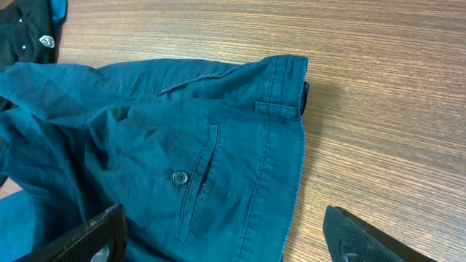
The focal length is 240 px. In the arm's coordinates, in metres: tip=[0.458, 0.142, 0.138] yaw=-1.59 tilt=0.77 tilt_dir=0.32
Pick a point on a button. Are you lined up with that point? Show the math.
Button: at (180, 175)
Going straight down, the gripper lands at: (275, 208)
Error right in the picture ≈ -0.096 m
Error up in the picture ≈ 0.032 m
Picture right, in the arm's axes = (cos(yaw), sin(yaw)) = (cos(-1.59), sin(-1.59)) = (-0.019, -1.000)
Picture up, in the arm's axes = (-sin(yaw), cos(yaw)) = (1.000, -0.019)
Move = error right · picture right + error up · picture up = -0.096 · (-0.019, -1.000) + 0.032 · (1.000, -0.019) = (0.034, 0.095) m
New position = tip + move = (0.458, 0.142) + (0.034, 0.095) = (0.492, 0.237) m
Length of the move = √(0.034² + 0.095²) = 0.101 m
Lined up (within 0.02 m)? 0.101 ≥ 0.02, so no
